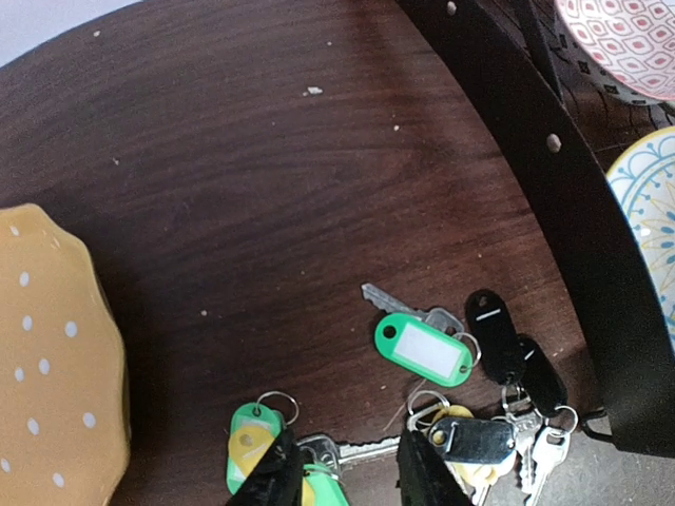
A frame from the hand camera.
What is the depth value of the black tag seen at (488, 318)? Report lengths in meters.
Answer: 0.164 m
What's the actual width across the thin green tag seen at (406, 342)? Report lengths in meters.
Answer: 0.022 m
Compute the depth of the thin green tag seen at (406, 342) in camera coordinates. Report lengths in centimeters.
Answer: 15.6 cm
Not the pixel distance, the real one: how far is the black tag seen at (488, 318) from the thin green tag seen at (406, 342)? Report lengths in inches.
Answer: 1.7 in
